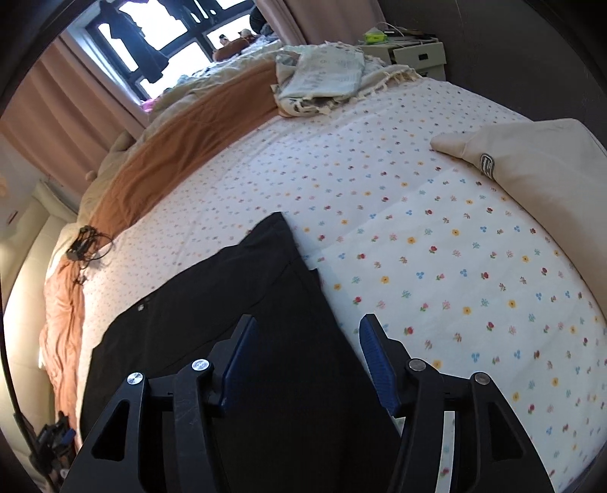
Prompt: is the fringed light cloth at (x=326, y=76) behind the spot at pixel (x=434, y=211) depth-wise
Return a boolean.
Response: true

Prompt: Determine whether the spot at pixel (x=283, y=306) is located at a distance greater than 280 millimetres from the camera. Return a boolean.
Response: false

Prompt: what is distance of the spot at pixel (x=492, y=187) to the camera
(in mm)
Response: 189 millimetres

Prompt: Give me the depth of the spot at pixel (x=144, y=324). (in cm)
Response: 30.5 centimetres

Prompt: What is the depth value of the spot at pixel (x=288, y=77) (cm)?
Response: 52.2 centimetres

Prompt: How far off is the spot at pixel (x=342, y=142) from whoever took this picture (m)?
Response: 0.339 metres

